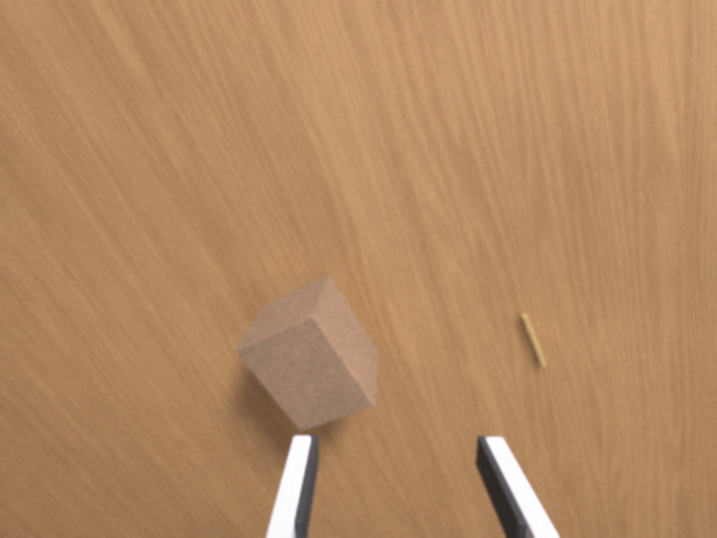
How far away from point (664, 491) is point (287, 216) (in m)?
0.373

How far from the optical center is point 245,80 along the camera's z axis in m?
0.197

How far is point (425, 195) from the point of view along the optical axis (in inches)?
8.43

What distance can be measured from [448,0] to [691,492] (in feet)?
1.327

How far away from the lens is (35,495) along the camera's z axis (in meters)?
0.377

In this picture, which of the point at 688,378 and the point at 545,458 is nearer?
the point at 688,378

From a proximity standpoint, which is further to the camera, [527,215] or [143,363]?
[143,363]

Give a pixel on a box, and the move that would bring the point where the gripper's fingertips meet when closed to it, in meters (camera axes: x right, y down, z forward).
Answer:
(312, 355), offset (-0.037, -0.002, 0.102)

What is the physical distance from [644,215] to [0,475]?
1.987 feet

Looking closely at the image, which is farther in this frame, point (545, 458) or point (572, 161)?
point (545, 458)

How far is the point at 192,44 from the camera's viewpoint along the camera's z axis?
192 mm

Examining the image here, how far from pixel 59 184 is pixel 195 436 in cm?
22.5

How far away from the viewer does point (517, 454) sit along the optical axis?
0.962 feet

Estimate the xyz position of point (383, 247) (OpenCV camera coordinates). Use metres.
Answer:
(0.016, -0.014, 0.230)

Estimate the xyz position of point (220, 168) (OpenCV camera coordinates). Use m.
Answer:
(-0.084, -0.061, 0.218)

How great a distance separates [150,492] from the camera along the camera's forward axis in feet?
1.172

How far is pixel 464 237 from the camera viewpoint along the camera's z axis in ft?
0.730

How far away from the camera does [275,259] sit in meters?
0.240
